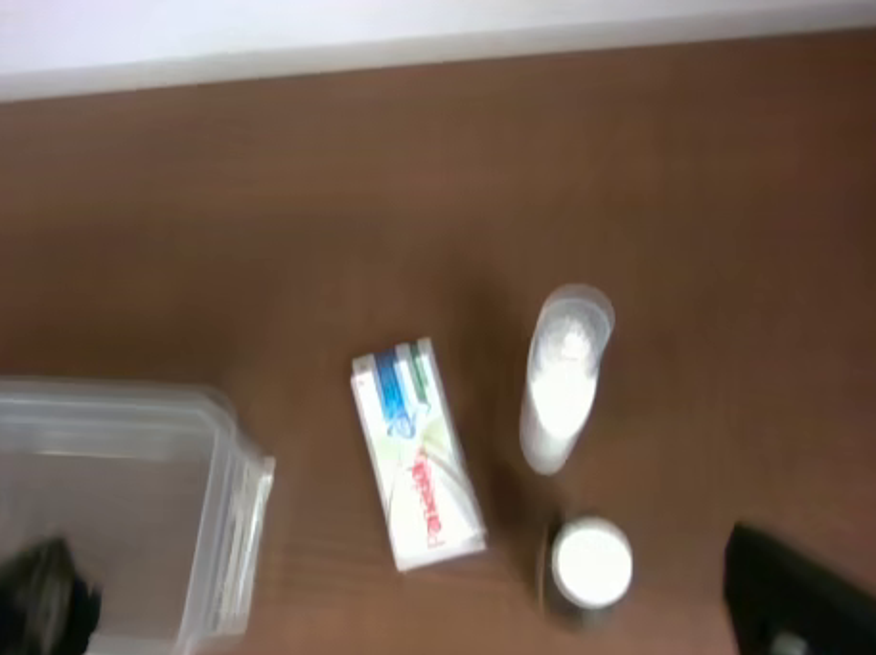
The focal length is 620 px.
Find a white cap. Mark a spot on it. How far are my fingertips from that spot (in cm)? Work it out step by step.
Where the fingertips would meet: at (374, 570), depth ≈ 9.5 cm
White cap: at (593, 554), depth ≈ 24.9 cm
Forward = object depth - fingertip depth = 24.9 - 9.5 = 15.4 cm
Right of the fingertips ≈ 8.7 cm
Down from the fingertips ≈ 5.0 cm
Total distance = √(forward² + right² + down²) = √(15.4² + 8.7² + 5.0²) = 18.4 cm
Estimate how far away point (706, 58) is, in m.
0.485
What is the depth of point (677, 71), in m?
0.484
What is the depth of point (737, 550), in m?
0.091
